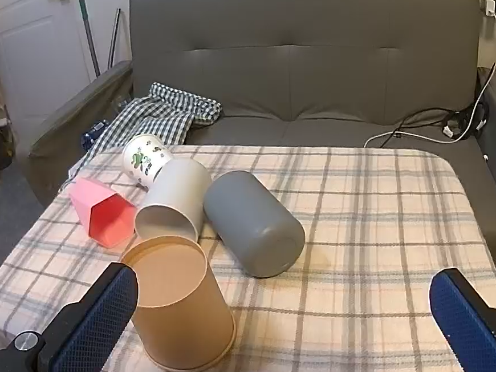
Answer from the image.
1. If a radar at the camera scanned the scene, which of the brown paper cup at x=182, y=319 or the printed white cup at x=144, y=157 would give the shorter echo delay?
the brown paper cup
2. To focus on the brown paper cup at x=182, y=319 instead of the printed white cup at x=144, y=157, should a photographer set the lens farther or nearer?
nearer
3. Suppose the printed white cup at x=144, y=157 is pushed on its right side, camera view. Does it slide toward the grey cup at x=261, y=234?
no
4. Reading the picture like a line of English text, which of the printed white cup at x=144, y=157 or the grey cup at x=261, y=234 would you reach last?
the grey cup
